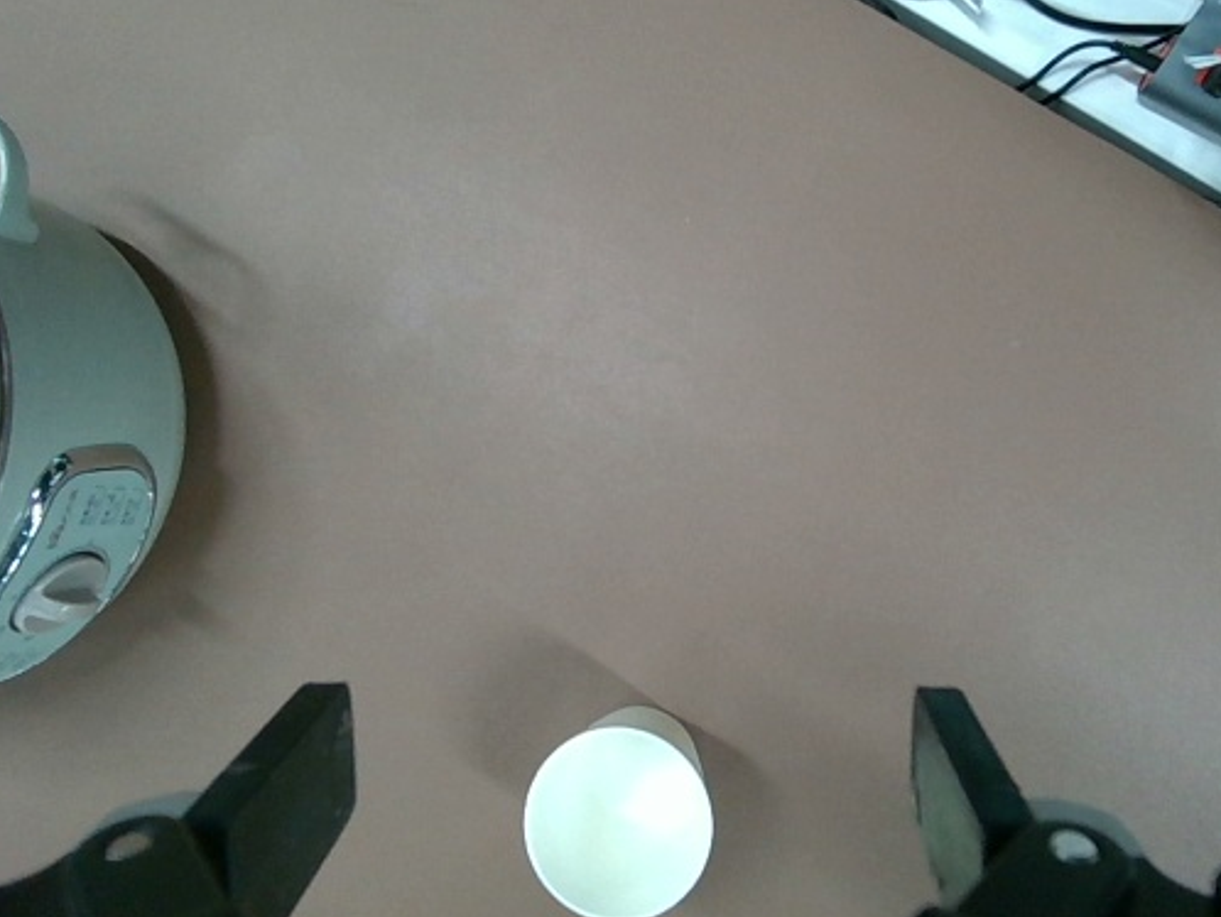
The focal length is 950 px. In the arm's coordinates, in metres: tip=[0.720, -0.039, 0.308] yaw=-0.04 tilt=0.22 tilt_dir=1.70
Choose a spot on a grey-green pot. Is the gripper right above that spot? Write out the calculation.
Grey-green pot: pixel (23, 442)
Going straight down, the gripper lands at: (699, 586)
Offset right in the picture ~ -0.258 m
Offset up in the picture ~ 0.070 m
Picture right, in the arm's axes = (cos(yaw), sin(yaw)) = (cos(-0.04), sin(-0.04)) = (0.999, -0.040)
Picture up, in the arm's axes = (-sin(yaw), cos(yaw)) = (0.040, 0.999)
Move = offset right * picture right + offset up * picture up = -0.258 * (0.999, -0.040) + 0.070 * (0.040, 0.999) = (-0.255, 0.080) m
Target = tip + move = (0.720, -0.039) + (-0.255, 0.080) = (0.465, 0.041) m
Length of the move = sqrt((-0.255)**2 + 0.080**2) = 0.267 m
Lined up (within 0.02 m)? 0.267 >= 0.02, so no
